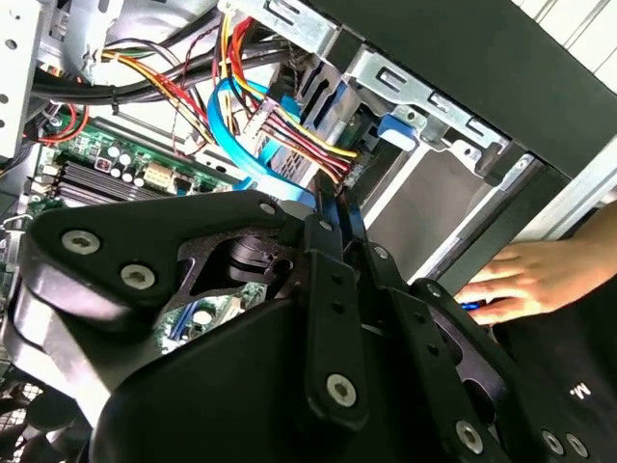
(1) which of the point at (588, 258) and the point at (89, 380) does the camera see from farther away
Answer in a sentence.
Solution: Between the point at (588, 258) and the point at (89, 380), the greater distance from the camera belongs to the point at (588, 258).
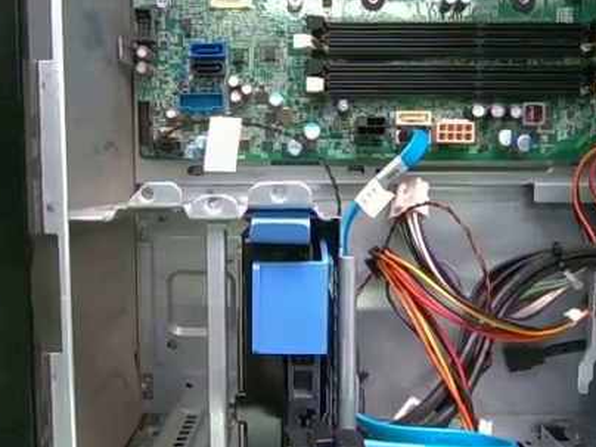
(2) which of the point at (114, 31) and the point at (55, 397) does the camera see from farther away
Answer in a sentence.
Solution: Between the point at (114, 31) and the point at (55, 397), the greater distance from the camera belongs to the point at (114, 31).
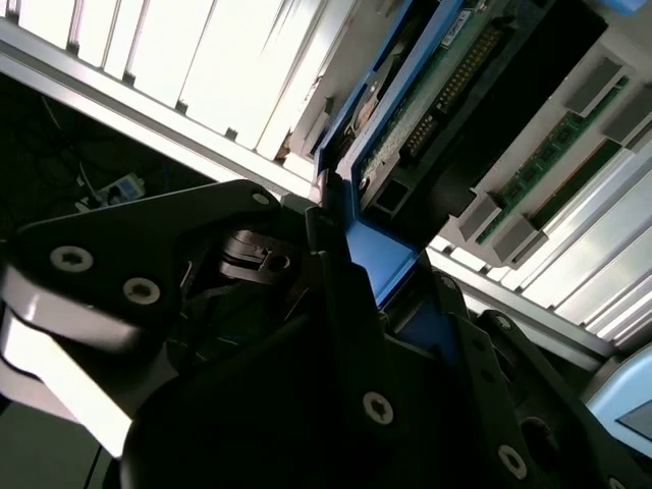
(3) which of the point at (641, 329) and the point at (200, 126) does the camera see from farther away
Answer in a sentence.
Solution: Between the point at (641, 329) and the point at (200, 126), the greater distance from the camera belongs to the point at (641, 329).
